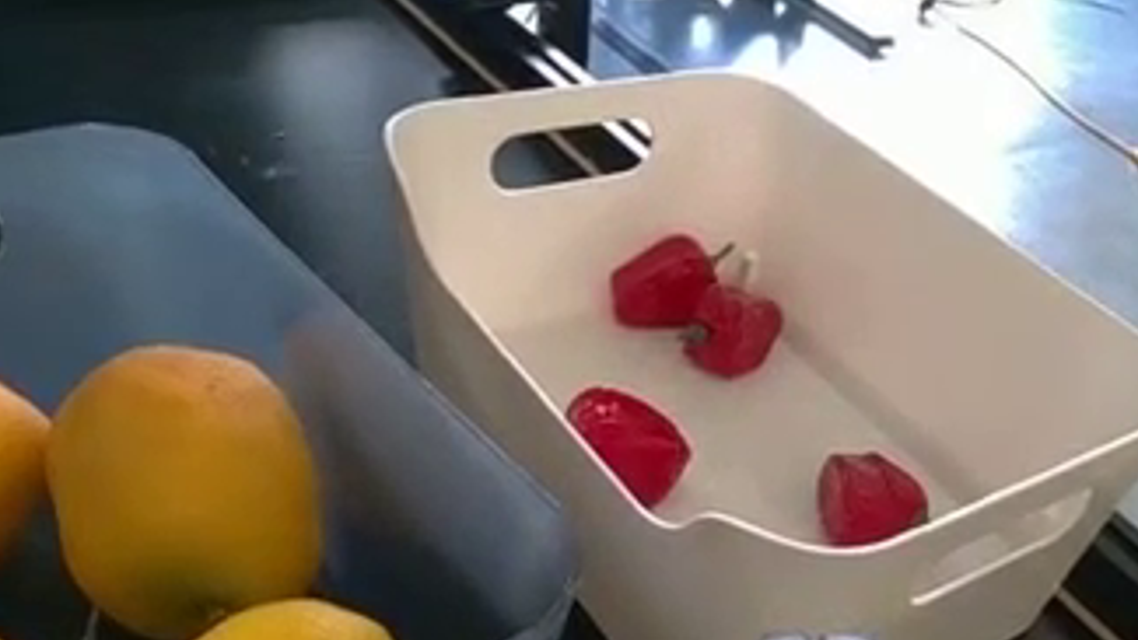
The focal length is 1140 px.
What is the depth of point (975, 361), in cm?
33.5
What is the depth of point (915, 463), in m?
0.359
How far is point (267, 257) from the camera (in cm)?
26.1
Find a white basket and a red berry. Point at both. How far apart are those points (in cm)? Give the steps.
White basket: pixel (957, 365), depth ≈ 34.1 cm
Red berry: pixel (628, 431), depth ≈ 31.1 cm
Gap across the image ≈ 9.8 cm
Depth gap = 34.1 − 31.1 = 3.0 cm
Total distance = √(gap across the image² + depth gap²) = √(9.8² + 3.0²) = 10.2 cm
